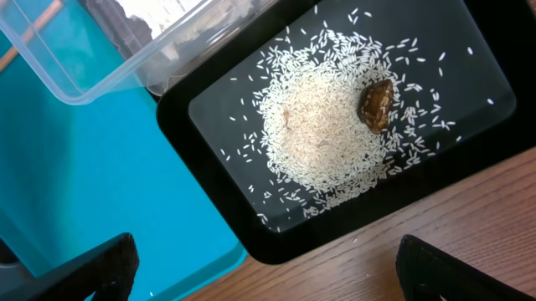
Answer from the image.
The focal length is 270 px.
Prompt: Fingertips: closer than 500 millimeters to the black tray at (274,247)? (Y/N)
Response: Y

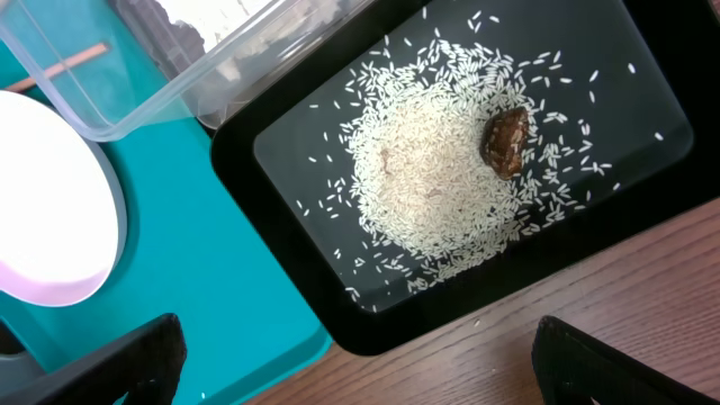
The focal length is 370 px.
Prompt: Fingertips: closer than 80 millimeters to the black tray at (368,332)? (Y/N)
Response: N

